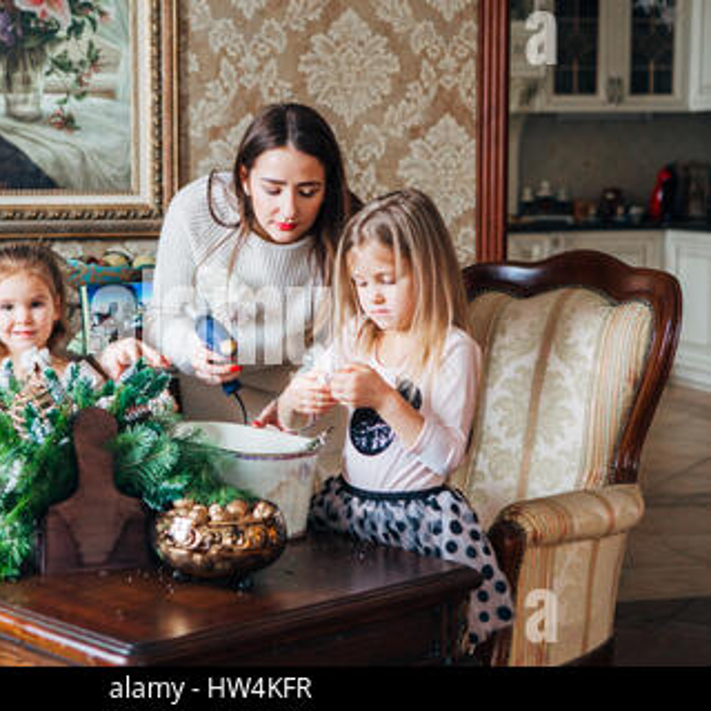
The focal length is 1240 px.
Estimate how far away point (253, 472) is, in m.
1.857
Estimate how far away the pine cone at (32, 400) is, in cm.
172.5
